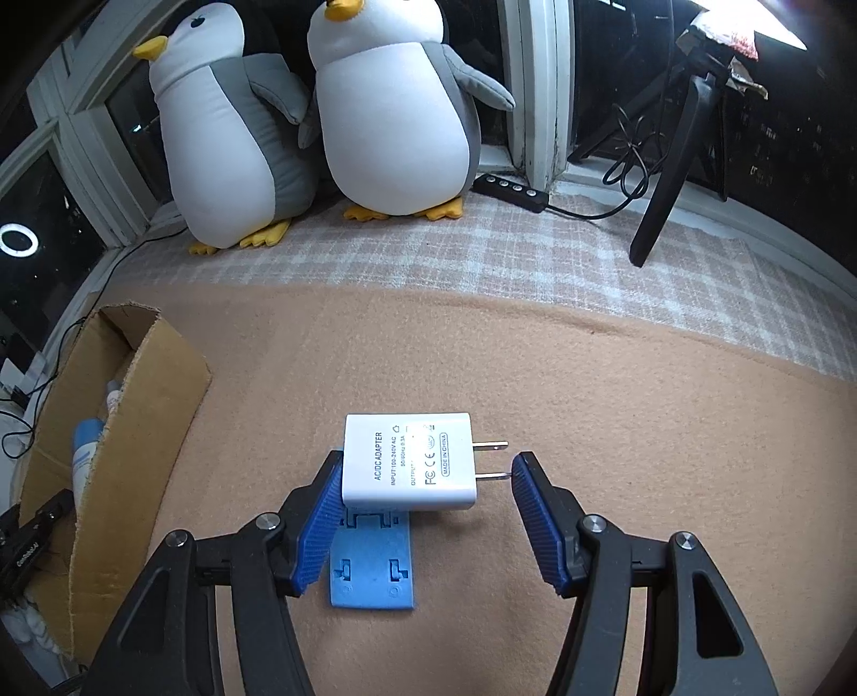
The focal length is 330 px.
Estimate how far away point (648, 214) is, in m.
0.18
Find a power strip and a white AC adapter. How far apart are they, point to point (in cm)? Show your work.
Power strip: at (489, 184), depth ≈ 25.6 cm
White AC adapter: at (403, 462), depth ≈ 10.9 cm
Offset in the image plane ≈ 20.6 cm
Depth offset = 25.6 - 10.9 = 14.7 cm
Distance = √(offset in the image plane² + depth offset²) = √(20.6² + 14.7²) = 25.3 cm
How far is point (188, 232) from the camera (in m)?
0.35
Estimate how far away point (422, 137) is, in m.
0.19
